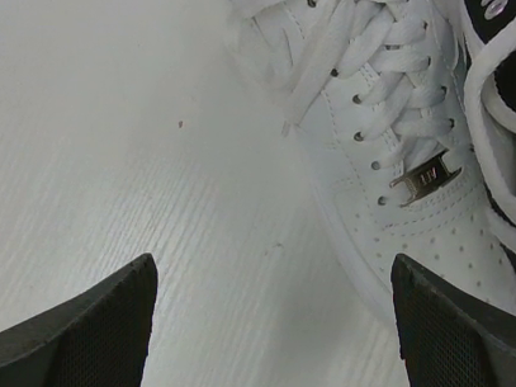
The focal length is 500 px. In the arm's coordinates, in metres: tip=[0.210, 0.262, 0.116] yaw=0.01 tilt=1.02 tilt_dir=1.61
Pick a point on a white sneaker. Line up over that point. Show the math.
White sneaker: at (344, 32)
Spot straight below the gripper: (282, 271)
Offset right in the picture ≈ 0.025 m
Offset up in the picture ≈ 0.078 m
Picture right, in the arm's axes = (cos(yaw), sin(yaw)) = (cos(0.01), sin(0.01)) = (1.000, 0.010)
Picture up, in the arm's axes = (-sin(yaw), cos(yaw)) = (-0.010, 1.000)
Move = offset right × picture right + offset up × picture up = 0.025 × (1.000, 0.010) + 0.078 × (-0.010, 1.000) = (0.024, 0.078) m
Target = tip + move = (0.210, 0.262) + (0.024, 0.078) = (0.234, 0.340) m
Distance to move = √(0.024² + 0.078²) = 0.082 m
Lined up already (within 0.02 m)? 0.082 ≥ 0.02, so no
